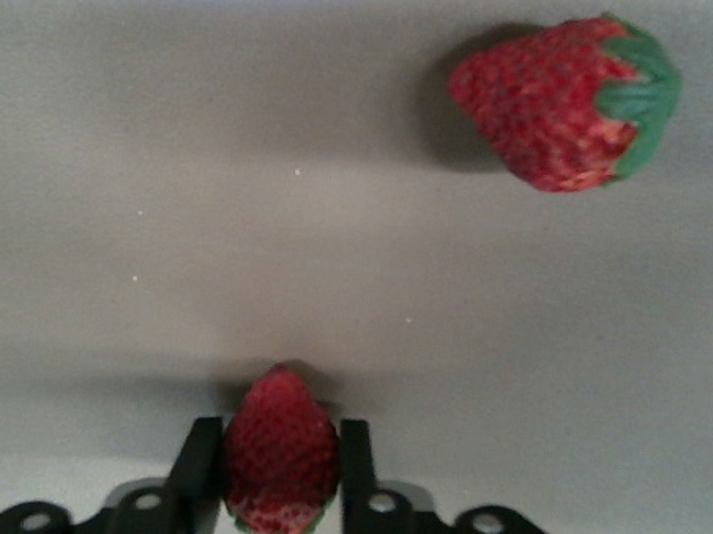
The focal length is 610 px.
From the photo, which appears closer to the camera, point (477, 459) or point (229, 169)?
point (229, 169)

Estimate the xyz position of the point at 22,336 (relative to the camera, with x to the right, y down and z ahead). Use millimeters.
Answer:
(-83, 17, 149)

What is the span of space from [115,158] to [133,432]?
7.8 centimetres

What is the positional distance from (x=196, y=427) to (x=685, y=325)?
124mm

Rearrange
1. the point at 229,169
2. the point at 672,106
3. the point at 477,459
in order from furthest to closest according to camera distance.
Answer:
1. the point at 477,459
2. the point at 229,169
3. the point at 672,106

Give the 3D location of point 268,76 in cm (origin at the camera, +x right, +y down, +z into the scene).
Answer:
(-1.8, -3.9, 12.1)

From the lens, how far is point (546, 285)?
0.487 feet

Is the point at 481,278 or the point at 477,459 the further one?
the point at 477,459

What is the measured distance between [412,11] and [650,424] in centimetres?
12.7

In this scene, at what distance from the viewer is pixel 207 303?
0.15 metres

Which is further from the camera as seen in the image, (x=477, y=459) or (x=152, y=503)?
(x=477, y=459)

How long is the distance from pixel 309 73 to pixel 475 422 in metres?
0.10

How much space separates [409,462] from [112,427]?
0.269ft

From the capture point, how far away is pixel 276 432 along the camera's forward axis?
0.459 feet

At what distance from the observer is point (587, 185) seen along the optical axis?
108mm

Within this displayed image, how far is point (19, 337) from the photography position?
0.488 ft

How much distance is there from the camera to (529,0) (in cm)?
11.7

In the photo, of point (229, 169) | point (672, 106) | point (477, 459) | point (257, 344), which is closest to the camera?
point (672, 106)

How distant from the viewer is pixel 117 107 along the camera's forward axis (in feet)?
0.40

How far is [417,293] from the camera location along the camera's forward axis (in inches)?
5.82

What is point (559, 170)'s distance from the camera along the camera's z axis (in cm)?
10.5

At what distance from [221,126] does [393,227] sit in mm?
44

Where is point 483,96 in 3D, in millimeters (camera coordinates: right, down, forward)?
(23, -31, 110)
